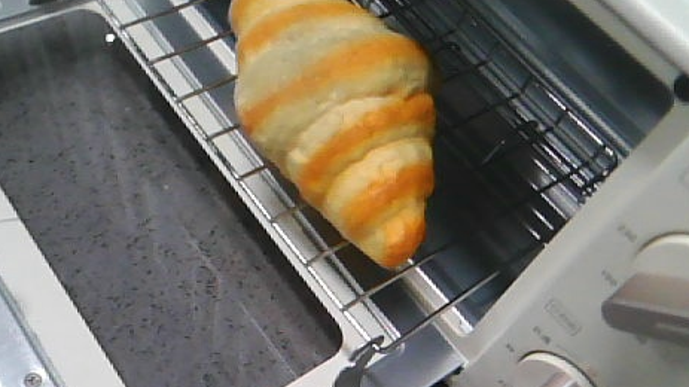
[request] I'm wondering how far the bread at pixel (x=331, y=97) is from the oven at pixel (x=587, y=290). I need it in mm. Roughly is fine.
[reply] 111 mm.
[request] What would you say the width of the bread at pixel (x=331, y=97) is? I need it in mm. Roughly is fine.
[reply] 66 mm.
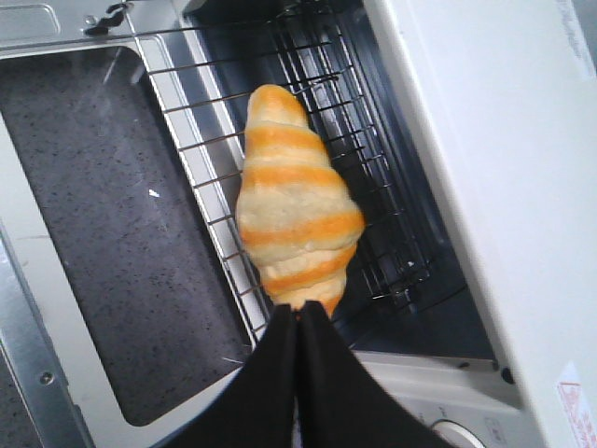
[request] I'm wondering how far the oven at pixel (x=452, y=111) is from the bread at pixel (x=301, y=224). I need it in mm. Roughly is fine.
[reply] 95 mm.
